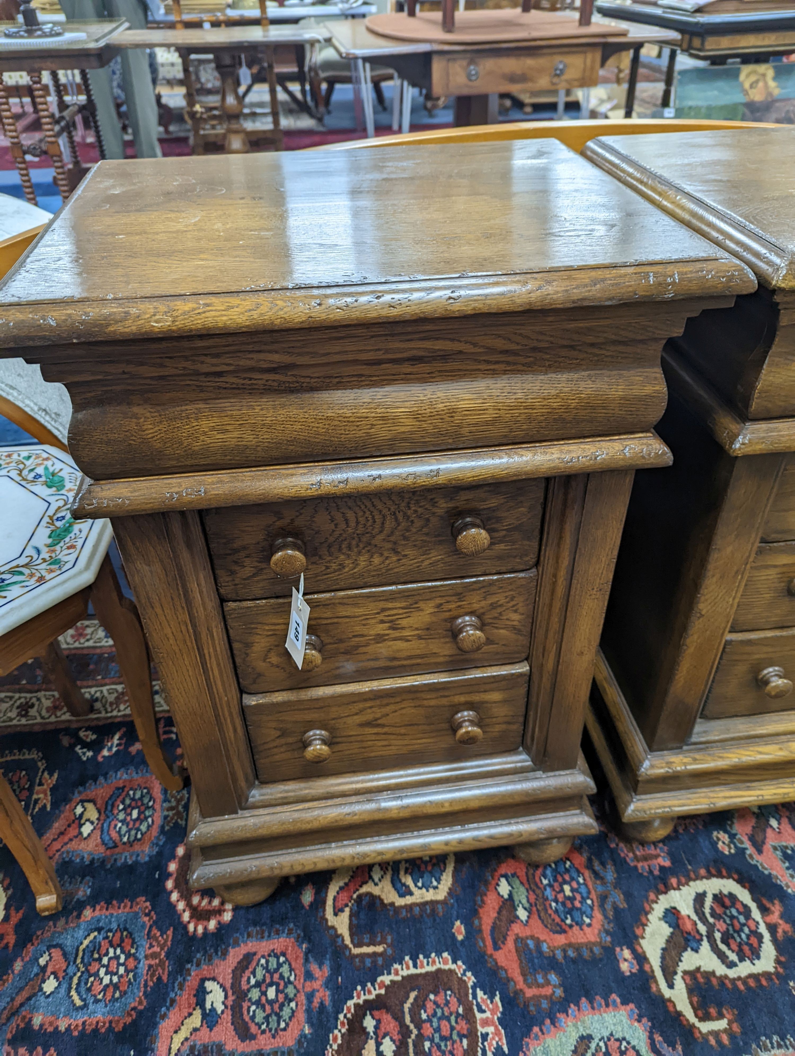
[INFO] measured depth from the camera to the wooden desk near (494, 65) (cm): 249.2
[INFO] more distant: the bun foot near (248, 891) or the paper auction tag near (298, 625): bun foot
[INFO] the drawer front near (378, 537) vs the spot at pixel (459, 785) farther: spot at pixel (459, 785)
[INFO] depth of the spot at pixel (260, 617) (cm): 94.4
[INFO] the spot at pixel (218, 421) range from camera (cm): 80.1
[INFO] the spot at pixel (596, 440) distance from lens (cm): 86.2
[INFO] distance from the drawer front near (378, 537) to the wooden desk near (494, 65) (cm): 204.9
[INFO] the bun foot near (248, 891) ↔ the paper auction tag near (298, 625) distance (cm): 42.2
